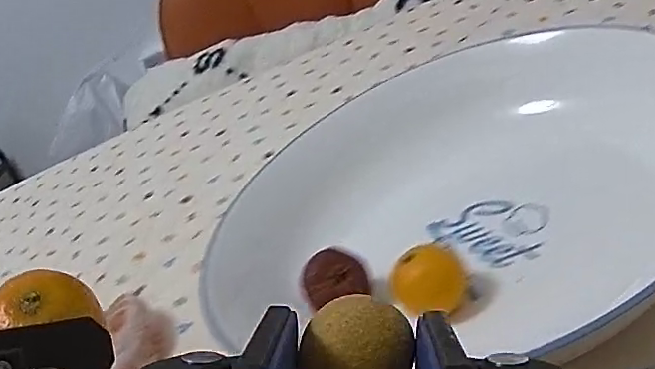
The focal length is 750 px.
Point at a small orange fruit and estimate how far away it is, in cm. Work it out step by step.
Location: (430, 279)
Edges: (390, 278), (467, 278)
Size in the image = 467 - 390 = 77 px
Real size ≈ 2.5 cm
Distance = focal length × real size / size in the image = 750 × 2.5 / 77 = 24.4 cm
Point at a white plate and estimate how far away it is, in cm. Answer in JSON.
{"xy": [574, 162], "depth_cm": 29.0}
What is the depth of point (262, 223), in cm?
30.6
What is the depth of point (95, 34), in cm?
181.5
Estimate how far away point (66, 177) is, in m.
0.580
